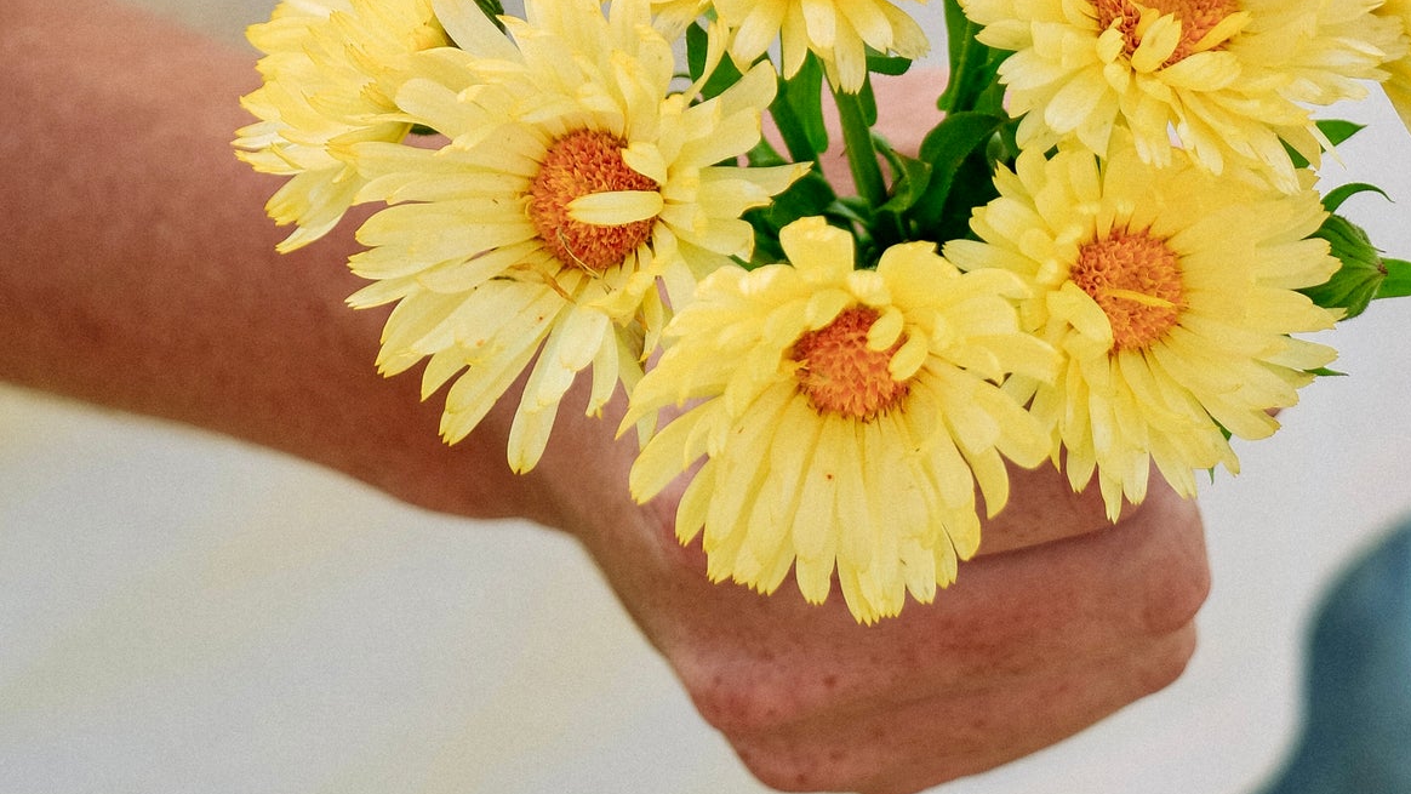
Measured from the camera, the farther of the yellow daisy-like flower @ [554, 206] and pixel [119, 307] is pixel [119, 307].
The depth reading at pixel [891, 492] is 46.8 cm.
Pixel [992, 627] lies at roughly 53.9 cm from the camera.
